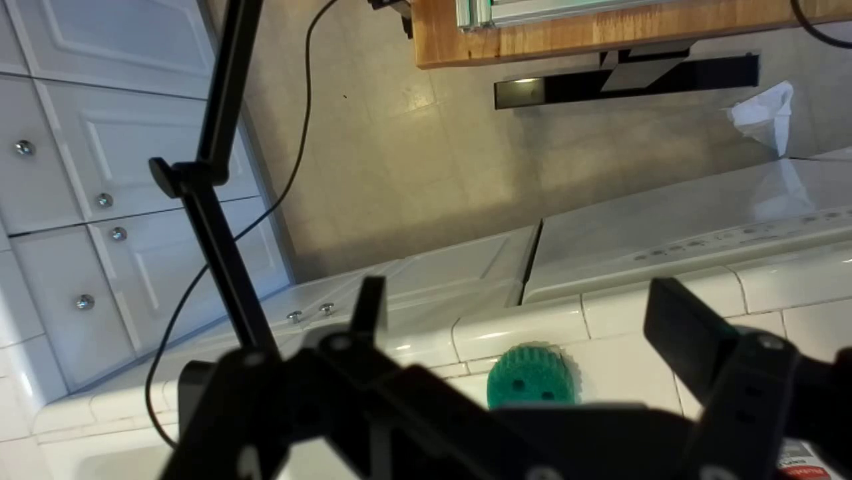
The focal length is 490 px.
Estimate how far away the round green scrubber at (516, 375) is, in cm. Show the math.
Actual size ≈ 9.1 cm
Edges: (488, 377), (569, 373)
Apparent size = √((569 − 488)² + (377 − 373)²) = 81 px
Distance = focal length × actual size / apparent size = 490 × 9.1 / 81 = 55.0 cm
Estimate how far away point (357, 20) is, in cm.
156.9
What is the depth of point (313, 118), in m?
1.671
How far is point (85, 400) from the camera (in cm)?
86.8
